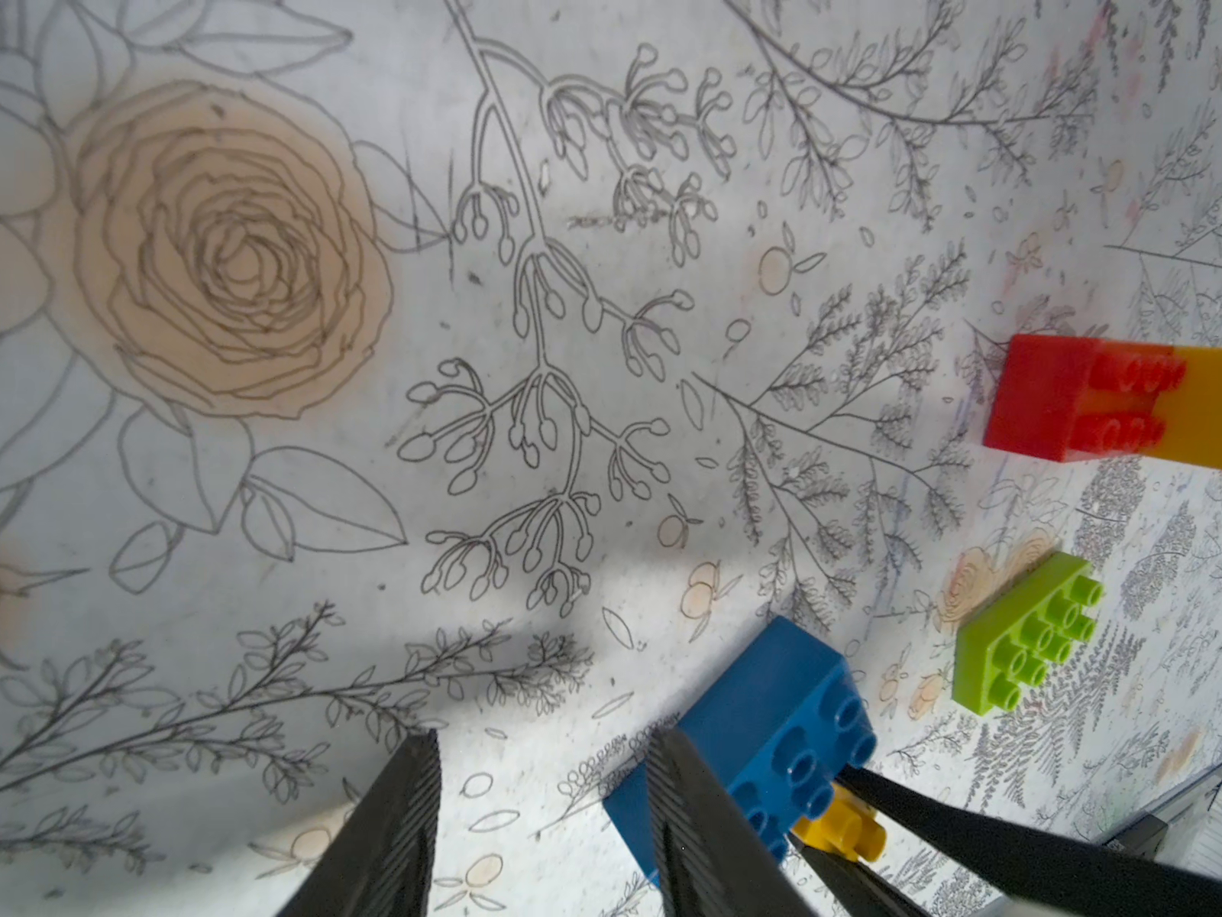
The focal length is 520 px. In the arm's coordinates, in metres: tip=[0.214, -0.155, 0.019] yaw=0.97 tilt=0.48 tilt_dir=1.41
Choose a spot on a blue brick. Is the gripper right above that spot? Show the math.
Blue brick: at (774, 724)
Spot straight below the gripper: (512, 710)
Gap right in the image ≈ 0.058 m
Gap up in the image ≈ -0.011 m
Image right, in the arm's axes = (cos(yaw), sin(yaw)) = (cos(0.97), sin(0.97)) = (0.565, 0.825)
Image up, in the arm's axes = (-sin(yaw), cos(yaw)) = (-0.825, 0.565)
Move = gap right * image right + gap up * image up = 0.058 * (0.565, 0.825) + (-0.011) * (-0.825, 0.565) = (0.042, 0.042) m
Target = tip + move = (0.214, -0.155) + (0.042, 0.042) = (0.256, -0.113) m
Length of the move = sqrt(0.042^2 + 0.042^2) = 0.059 m
Lined up (within 0.02 m)? 0.059 >= 0.02, so no
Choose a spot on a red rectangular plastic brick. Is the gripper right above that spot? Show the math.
Red rectangular plastic brick: at (1080, 390)
Spot straight below the gripper: (512, 710)
Gap right in the image ≈ 0.155 m
Gap up in the image ≈ 0.054 m
Image right, in the arm's axes = (cos(yaw), sin(yaw)) = (cos(0.97), sin(0.97)) = (0.565, 0.825)
Image up, in the arm's axes = (-sin(yaw), cos(yaw)) = (-0.825, 0.565)
Move = gap right * image right + gap up * image up = 0.155 * (0.565, 0.825) + 0.054 * (-0.825, 0.565) = (0.043, 0.158) m
Target = tip + move = (0.214, -0.155) + (0.043, 0.158) = (0.257, 0.003) m
Length of the move = sqrt(0.043^2 + 0.158^2) = 0.164 m
Lined up (within 0.02 m)? 0.164 >= 0.02, so no
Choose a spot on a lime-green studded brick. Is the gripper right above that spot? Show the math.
Lime-green studded brick: at (1019, 638)
Spot straight below the gripper: (512, 710)
Gap right in the image ≈ 0.186 m
Gap up in the image ≈ -0.031 m (measured parallel to the ground, though from here the point appears above the landing spot)
Image right, in the arm's axes = (cos(yaw), sin(yaw)) = (cos(0.97), sin(0.97)) = (0.565, 0.825)
Image up, in the arm's axes = (-sin(yaw), cos(yaw)) = (-0.825, 0.565)
Move = gap right * image right + gap up * image up = 0.186 * (0.565, 0.825) + (-0.031) * (-0.825, 0.565) = (0.131, 0.136) m
Target = tip + move = (0.214, -0.155) + (0.131, 0.136) = (0.345, -0.019) m
Length of the move = sqrt(0.131^2 + 0.136^2) = 0.189 m
Lined up (within 0.02 m)? 0.189 >= 0.02, so no
